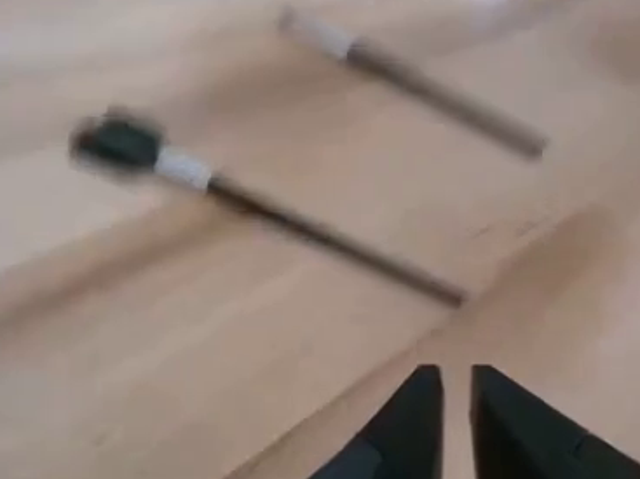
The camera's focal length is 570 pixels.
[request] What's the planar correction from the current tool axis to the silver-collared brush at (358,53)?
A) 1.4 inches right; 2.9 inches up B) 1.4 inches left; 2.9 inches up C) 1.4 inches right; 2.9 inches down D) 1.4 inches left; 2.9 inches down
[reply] B
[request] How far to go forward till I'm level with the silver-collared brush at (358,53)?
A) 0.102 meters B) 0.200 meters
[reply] B
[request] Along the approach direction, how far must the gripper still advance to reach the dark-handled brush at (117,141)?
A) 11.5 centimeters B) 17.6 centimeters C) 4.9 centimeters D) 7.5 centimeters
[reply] A
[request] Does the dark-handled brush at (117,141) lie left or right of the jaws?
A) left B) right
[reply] A
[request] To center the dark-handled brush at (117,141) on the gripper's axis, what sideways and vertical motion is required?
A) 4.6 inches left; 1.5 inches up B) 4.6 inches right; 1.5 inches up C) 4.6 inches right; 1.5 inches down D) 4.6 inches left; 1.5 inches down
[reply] A
